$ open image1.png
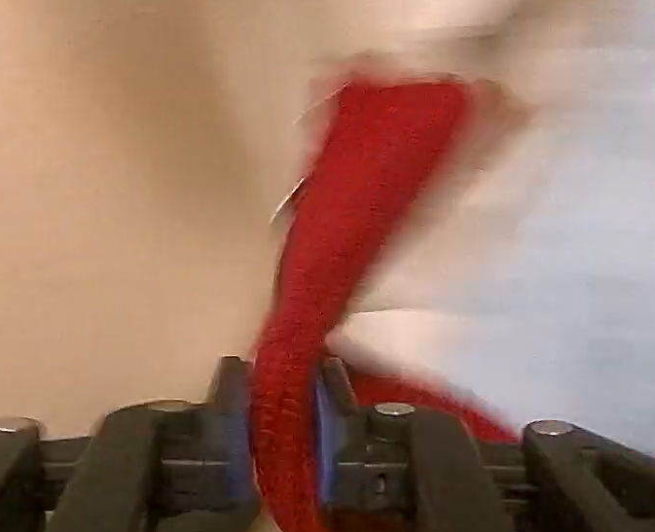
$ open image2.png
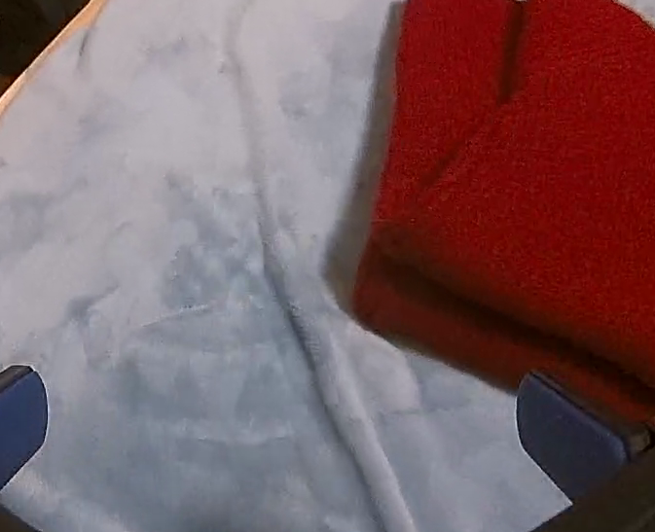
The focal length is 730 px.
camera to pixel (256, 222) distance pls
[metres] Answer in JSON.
{"value_m": 0.352}
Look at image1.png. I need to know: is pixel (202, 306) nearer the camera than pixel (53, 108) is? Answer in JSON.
{"value": false}
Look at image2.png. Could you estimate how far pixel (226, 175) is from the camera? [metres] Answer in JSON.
{"value_m": 0.362}
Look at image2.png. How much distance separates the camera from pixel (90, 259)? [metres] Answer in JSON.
{"value_m": 0.311}
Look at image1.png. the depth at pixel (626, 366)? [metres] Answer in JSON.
{"value_m": 0.359}
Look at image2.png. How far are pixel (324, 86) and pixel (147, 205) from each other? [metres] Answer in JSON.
{"value_m": 0.139}
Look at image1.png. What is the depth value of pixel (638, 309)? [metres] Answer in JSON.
{"value_m": 0.386}
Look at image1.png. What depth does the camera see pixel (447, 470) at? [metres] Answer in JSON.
{"value_m": 0.089}
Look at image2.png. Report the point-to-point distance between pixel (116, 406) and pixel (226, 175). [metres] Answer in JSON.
{"value_m": 0.136}
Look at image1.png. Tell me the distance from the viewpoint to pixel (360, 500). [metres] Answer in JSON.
{"value_m": 0.105}
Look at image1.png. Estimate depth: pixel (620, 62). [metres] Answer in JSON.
{"value_m": 0.612}
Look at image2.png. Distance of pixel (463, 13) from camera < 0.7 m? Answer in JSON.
{"value": true}
